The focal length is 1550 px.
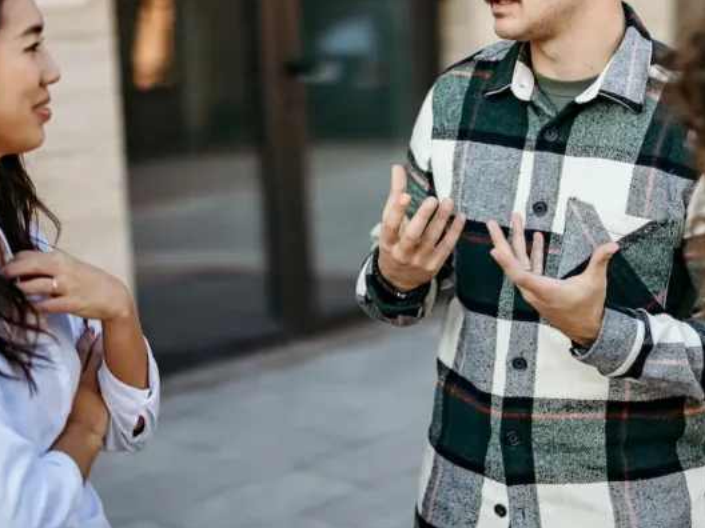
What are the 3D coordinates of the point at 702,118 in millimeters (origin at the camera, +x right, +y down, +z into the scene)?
(336, -140, 1469)

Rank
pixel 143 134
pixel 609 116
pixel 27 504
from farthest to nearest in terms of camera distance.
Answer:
pixel 143 134 > pixel 609 116 > pixel 27 504

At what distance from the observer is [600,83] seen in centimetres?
213

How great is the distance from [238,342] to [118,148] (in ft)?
3.53

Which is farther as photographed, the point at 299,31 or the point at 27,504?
the point at 299,31

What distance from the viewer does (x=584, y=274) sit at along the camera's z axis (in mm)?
1945

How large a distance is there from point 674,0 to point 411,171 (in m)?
6.17

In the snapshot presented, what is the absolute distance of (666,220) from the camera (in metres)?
2.09

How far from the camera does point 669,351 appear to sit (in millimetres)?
2025

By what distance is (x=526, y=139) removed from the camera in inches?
86.0

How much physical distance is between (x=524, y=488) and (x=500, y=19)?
2.20 ft

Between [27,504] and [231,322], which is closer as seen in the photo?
[27,504]

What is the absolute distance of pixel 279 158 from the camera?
6401 millimetres

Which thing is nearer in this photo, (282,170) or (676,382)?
(676,382)

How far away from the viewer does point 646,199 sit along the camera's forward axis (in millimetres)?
2088

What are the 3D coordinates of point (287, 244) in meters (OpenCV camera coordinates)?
(-0.27, -0.08, 6.48)

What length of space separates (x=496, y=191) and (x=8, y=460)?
80cm

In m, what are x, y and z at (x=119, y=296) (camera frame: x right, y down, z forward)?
(-0.29, 0.04, 1.94)

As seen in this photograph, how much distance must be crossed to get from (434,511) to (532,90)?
0.62 metres

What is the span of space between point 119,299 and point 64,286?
3.0 inches

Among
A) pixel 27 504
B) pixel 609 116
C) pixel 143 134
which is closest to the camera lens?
pixel 27 504

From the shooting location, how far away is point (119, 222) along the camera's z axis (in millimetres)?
5627

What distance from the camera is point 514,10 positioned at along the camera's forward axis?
7.26 feet
